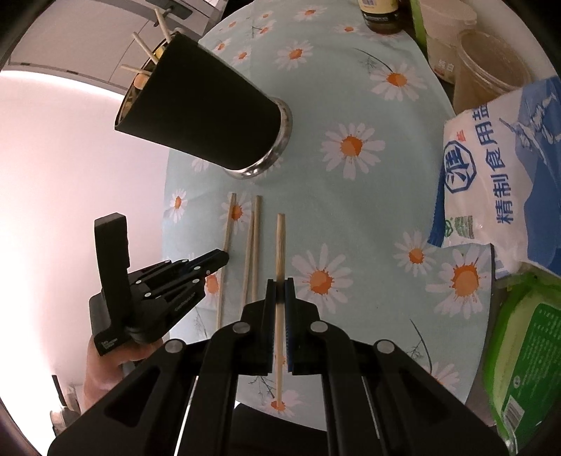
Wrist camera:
What's the camera's distance to the spot at pixel column 244, row 226?
a: 43.3 cm
b: 25.4 cm
b
What's the camera's distance to the spot at pixel column 207, row 75?
a: 2.9 cm
b: 1.4 cm
c: 6.2 cm
d: 13.3 cm
d
What's the camera's distance to the spot at pixel column 217, row 276?
a: 122.0 cm
b: 27.4 cm
c: 57.8 cm
d: 257.5 cm
b
What's the camera's distance to the spot at pixel column 326, row 95?
a: 34.6 cm
b: 20.3 cm
b
What's the camera's distance to the spot at pixel column 432, row 146?
a: 26.7 cm
b: 14.2 cm
b
